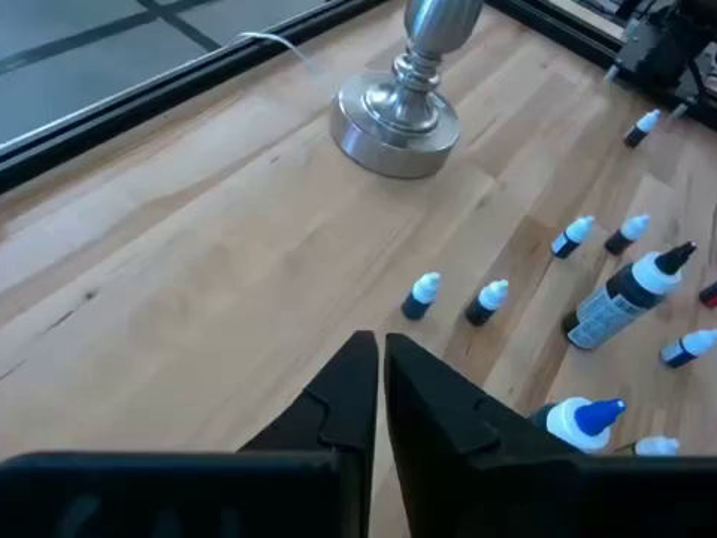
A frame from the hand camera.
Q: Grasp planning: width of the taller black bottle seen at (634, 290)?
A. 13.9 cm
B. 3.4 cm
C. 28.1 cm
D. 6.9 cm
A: B. 3.4 cm
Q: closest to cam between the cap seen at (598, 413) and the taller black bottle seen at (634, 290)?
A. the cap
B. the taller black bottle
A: A. the cap
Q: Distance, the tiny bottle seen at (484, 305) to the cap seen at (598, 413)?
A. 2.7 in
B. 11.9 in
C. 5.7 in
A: C. 5.7 in
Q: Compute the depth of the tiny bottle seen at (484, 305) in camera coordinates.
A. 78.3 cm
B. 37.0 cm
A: B. 37.0 cm
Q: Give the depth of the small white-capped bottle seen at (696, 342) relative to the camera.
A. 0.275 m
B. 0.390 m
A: B. 0.390 m
